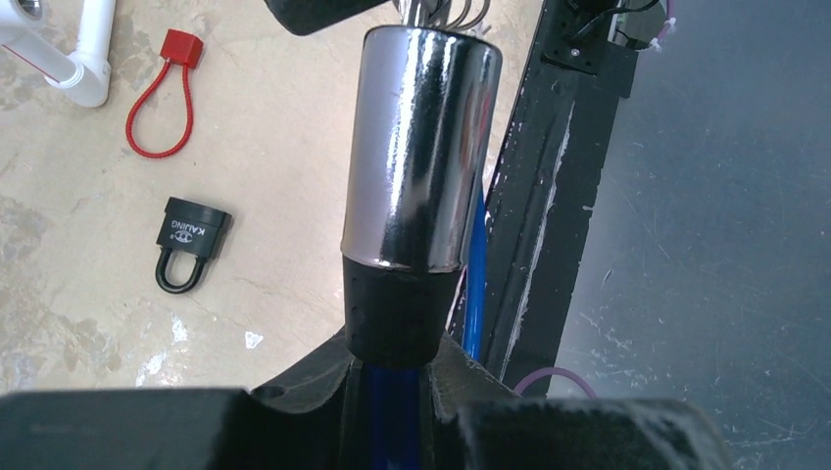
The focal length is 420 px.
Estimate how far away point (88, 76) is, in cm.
40.0
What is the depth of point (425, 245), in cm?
7.4
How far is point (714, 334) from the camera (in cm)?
44.6
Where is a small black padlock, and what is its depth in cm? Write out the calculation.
Pixel: (194, 227)
Edge pixels: (175, 293), (200, 205)
Span in pixels = √((200 − 175)² + (293 − 205)²) = 91 px
Physical span ≈ 8.7 cm
Depth = focal length × physical span ÷ span in pixels = 420 × 8.7 ÷ 91 = 40.2 cm
